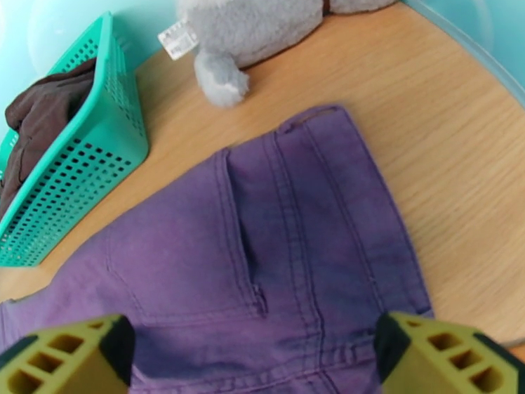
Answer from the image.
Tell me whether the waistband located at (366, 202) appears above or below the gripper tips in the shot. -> above
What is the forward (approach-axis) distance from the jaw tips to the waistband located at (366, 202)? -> roughly 9 cm
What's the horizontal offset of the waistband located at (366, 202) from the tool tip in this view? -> 6 cm right
